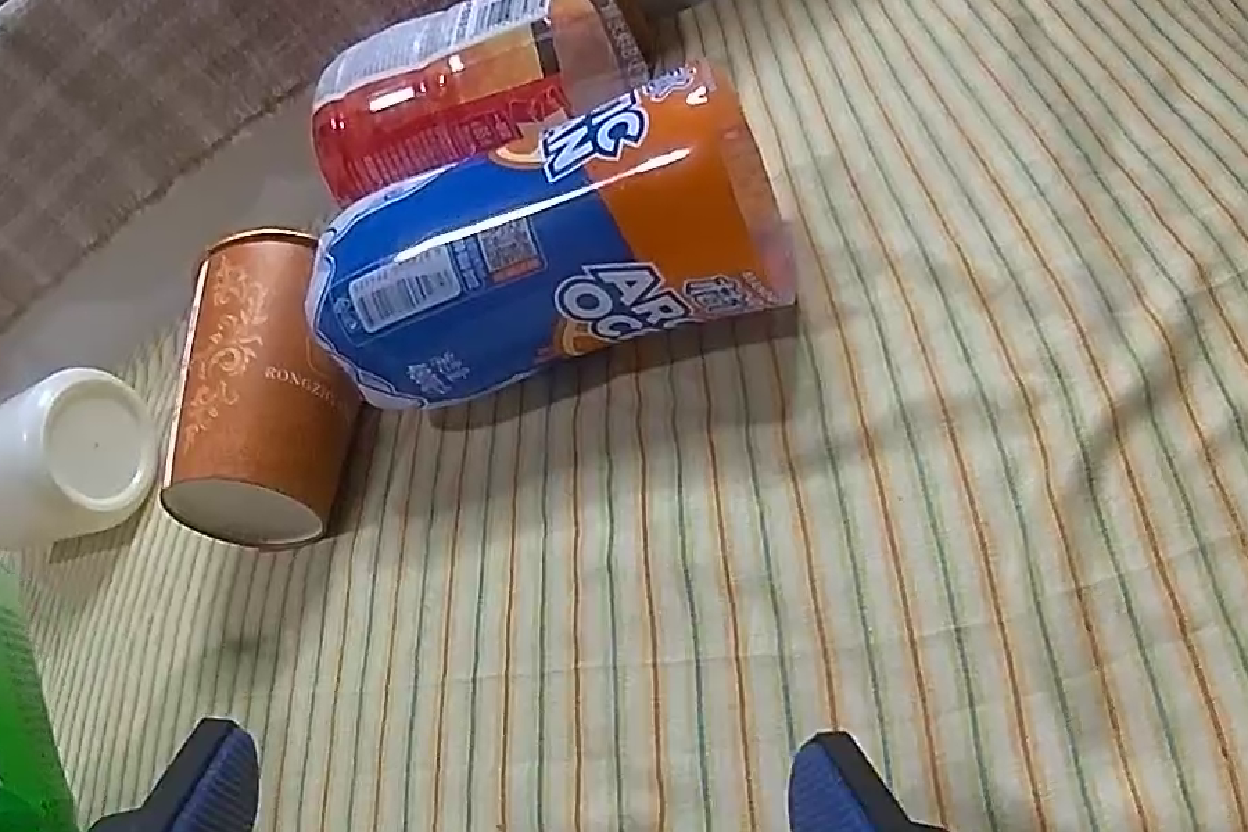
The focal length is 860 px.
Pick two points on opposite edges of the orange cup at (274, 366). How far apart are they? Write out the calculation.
Physical size ~ 10.2 cm
Endpoints: (242, 546), (298, 233)
Apparent size = sqrt((298 - 242)**2 + (546 - 233)**2) = 318 px
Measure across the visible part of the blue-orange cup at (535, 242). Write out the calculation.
Physical size ~ 5.6 cm
Endpoints: (503, 152), (576, 357)
Apparent size = sqrt((576 - 503)**2 + (357 - 152)**2) = 218 px
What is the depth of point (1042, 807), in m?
0.122
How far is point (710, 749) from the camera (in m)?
0.166
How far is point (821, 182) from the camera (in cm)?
22.9
